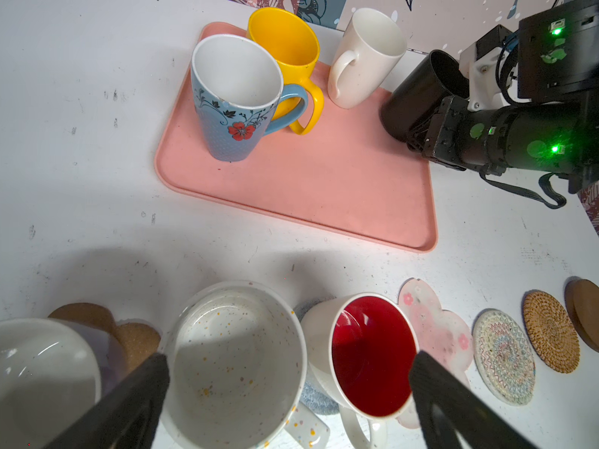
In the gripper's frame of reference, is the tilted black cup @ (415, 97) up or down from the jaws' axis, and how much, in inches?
Move the gripper 2.8 inches up.
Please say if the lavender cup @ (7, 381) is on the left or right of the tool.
It's left for the lavender cup @ (7, 381).
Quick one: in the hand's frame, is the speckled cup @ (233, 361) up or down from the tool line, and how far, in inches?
Go 4.7 inches down.
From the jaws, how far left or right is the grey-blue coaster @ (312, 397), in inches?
1.0 inches to the right.
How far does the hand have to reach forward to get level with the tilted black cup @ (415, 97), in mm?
322 millimeters.
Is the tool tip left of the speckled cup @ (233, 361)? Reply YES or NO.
NO
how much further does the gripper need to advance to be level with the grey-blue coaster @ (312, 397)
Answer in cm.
About 8.7 centimeters along the axis.
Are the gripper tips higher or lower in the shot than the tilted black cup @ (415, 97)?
The gripper tips are lower in the shot.
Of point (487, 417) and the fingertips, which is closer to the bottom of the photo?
Point (487, 417) is closer to the bottom edge than the fingertips.
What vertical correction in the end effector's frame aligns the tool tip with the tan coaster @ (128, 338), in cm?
For the arm to point straight at the tan coaster @ (128, 338), its up/down shift in the gripper's frame is 9.7 centimeters down.
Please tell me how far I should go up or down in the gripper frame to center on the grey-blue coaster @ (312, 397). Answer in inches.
The gripper should go 6.7 inches down.
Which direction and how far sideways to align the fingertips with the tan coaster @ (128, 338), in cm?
Should be 13.6 centimeters to the left.
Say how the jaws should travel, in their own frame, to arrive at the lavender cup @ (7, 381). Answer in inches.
It's 7.6 inches to the left, 3.4 inches down and 2.0 inches forward in the gripper's frame.
